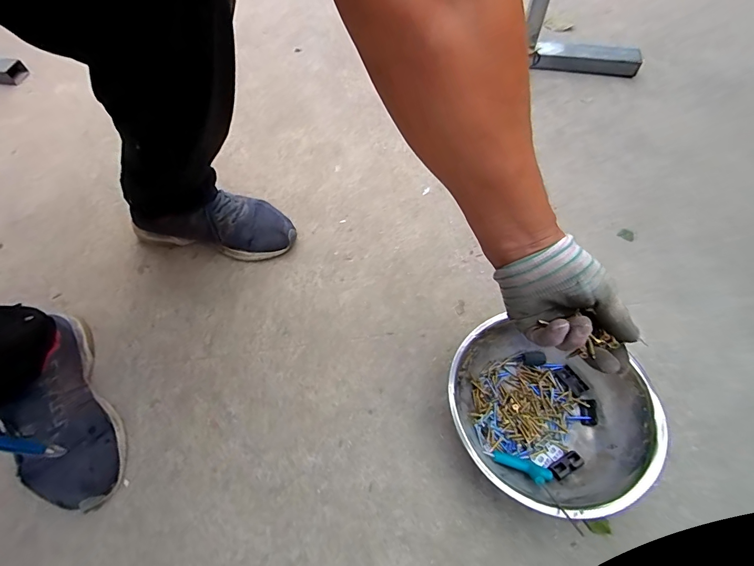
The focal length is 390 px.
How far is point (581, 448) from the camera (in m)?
0.447
